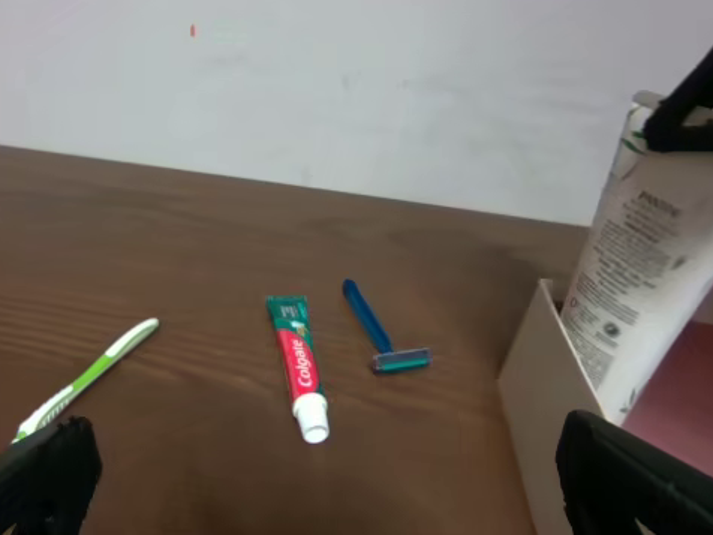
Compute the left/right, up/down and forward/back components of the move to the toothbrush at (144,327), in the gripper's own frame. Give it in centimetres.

12.6 centimetres left, 12.4 centimetres down, 22.8 centimetres forward.

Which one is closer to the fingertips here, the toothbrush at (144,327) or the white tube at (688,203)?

The white tube.

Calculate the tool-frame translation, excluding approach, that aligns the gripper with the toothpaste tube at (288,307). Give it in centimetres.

2.3 centimetres left, 12.8 centimetres down.

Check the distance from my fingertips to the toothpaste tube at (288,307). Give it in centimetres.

~29.5 centimetres.

